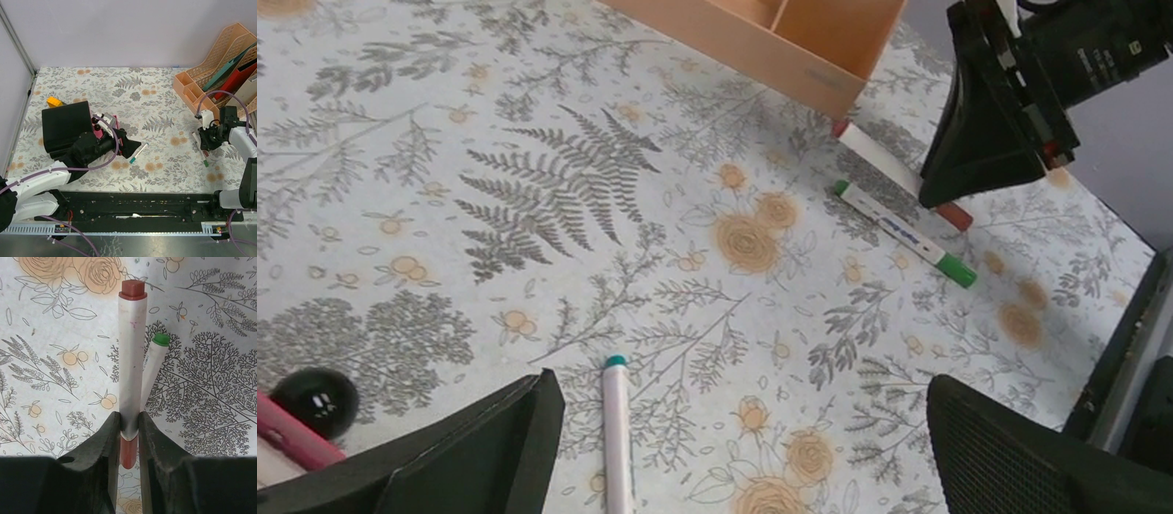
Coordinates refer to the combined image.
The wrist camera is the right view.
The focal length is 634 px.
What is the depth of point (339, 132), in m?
0.336
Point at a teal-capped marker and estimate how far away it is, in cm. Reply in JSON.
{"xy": [617, 488], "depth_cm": 28.8}
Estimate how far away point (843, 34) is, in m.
0.505
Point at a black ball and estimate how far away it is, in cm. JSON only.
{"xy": [314, 400], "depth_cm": 23.7}
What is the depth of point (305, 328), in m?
0.280
